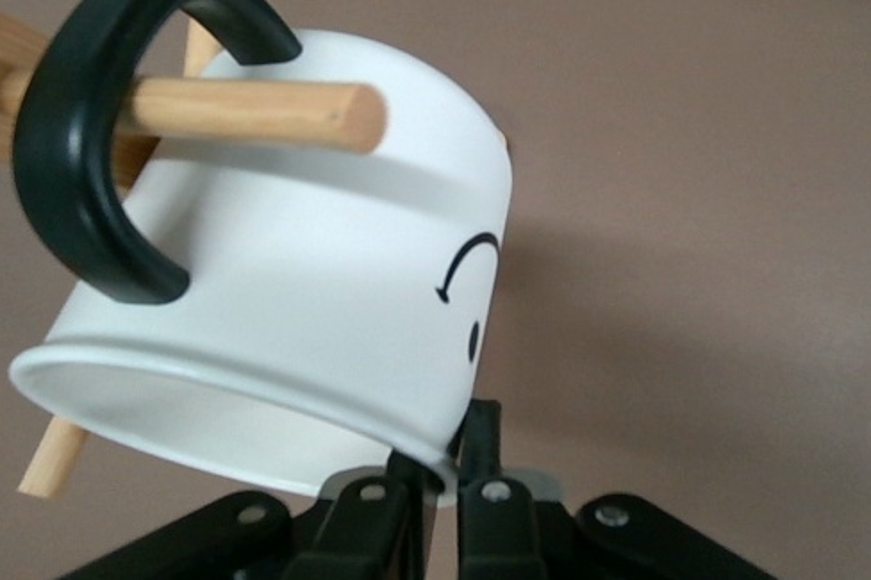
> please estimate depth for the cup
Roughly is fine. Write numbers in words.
twelve centimetres
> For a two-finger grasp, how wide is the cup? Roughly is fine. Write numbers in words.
nine centimetres
